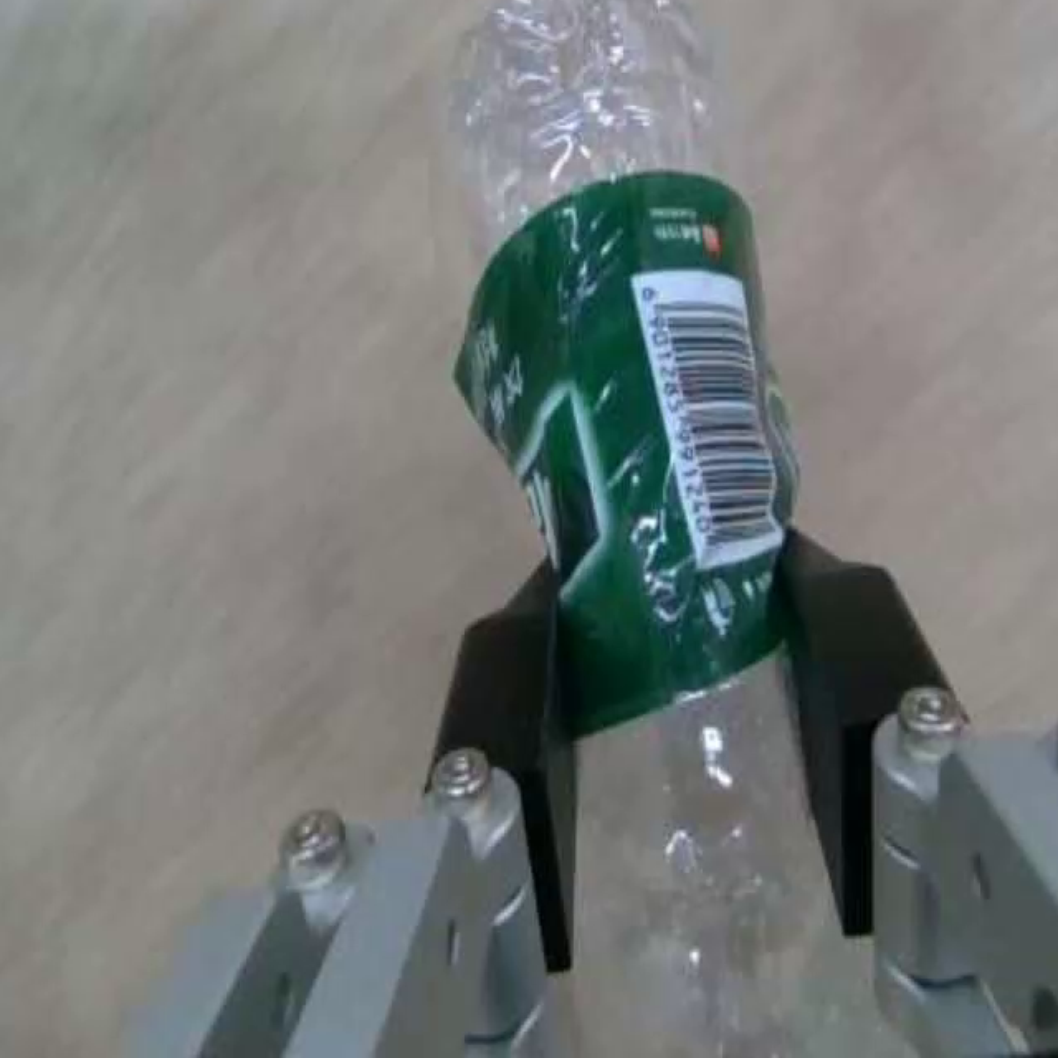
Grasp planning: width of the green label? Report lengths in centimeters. The green label measures 4.1 cm across.
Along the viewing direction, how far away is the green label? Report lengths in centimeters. Seen from the camera, the green label lies at a depth of 11.4 cm.
